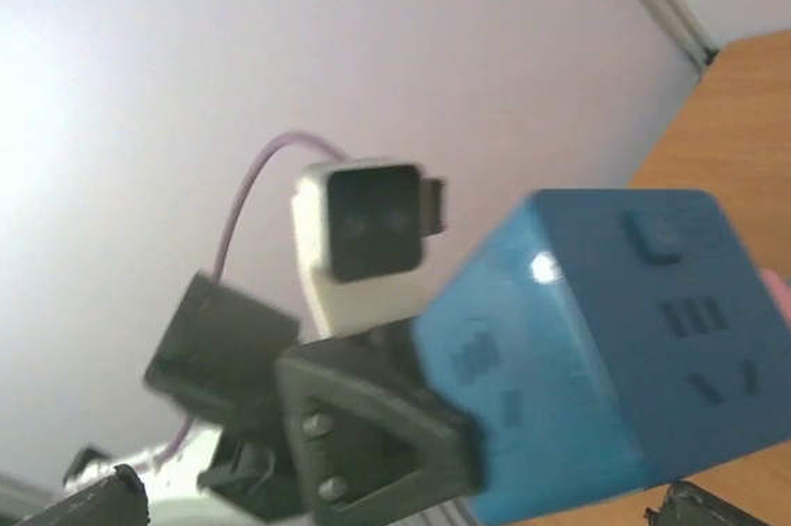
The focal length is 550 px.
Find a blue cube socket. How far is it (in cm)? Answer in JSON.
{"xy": [617, 346], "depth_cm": 9.3}
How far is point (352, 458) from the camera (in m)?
0.18
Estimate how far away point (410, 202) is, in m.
0.20
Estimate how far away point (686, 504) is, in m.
0.08
